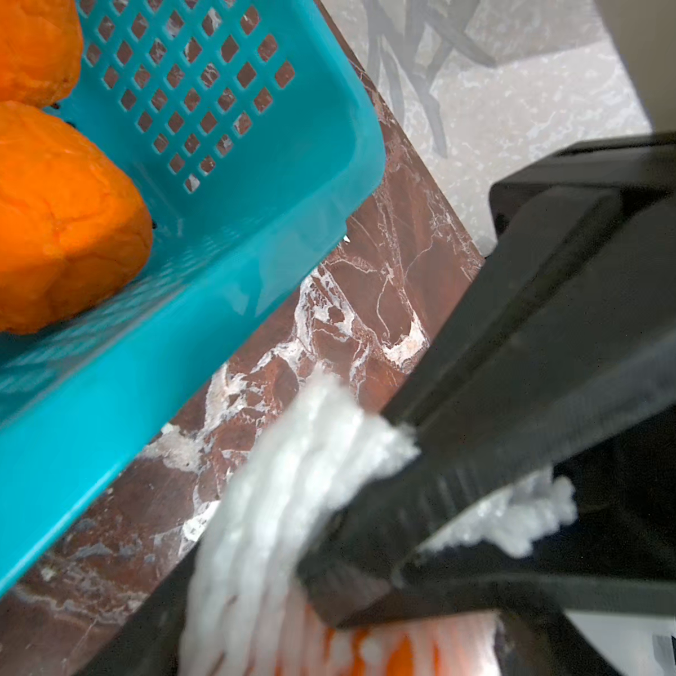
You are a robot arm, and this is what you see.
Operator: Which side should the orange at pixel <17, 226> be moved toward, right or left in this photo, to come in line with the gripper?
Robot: right
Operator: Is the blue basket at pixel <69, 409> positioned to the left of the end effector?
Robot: yes
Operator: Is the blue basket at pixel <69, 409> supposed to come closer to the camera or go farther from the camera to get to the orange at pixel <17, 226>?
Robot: farther
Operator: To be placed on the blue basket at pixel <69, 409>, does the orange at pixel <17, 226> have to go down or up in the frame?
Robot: down
